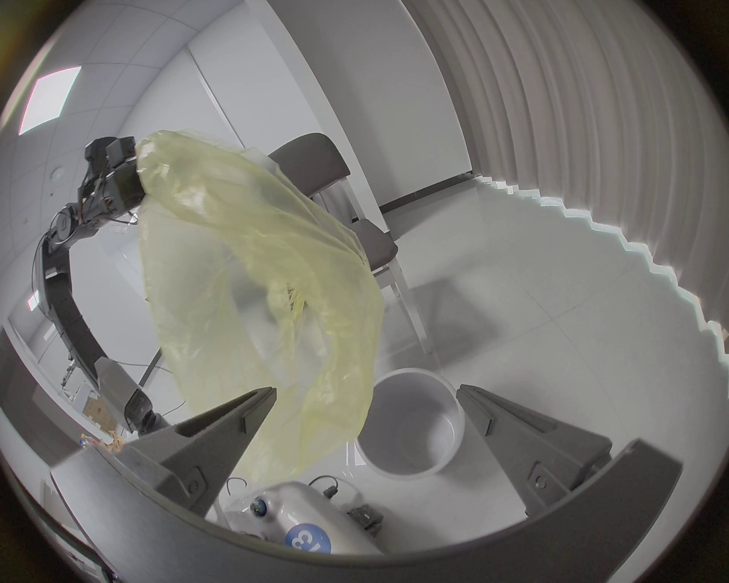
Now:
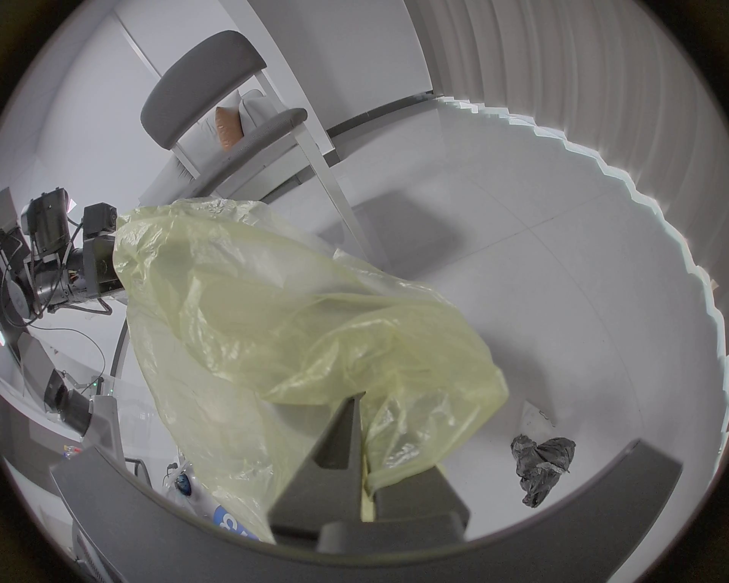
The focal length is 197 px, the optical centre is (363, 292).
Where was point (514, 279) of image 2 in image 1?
[536, 366]
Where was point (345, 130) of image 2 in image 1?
[396, 207]
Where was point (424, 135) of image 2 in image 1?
[467, 221]
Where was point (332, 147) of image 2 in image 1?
[387, 228]
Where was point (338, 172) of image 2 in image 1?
hidden
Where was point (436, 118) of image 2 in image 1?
[476, 201]
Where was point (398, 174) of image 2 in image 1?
[445, 262]
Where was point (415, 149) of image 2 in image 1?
[459, 237]
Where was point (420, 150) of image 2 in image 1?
[464, 238]
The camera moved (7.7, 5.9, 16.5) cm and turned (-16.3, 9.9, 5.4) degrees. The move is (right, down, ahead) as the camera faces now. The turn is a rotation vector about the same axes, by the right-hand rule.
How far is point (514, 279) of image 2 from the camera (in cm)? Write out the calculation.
Match in image 1: (536, 366)
Lens distortion: too large to triangulate
Depth ≈ 41.5 cm
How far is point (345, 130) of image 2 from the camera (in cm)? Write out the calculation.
Match in image 1: (396, 207)
Lens distortion: too large to triangulate
Depth ≈ 150.7 cm
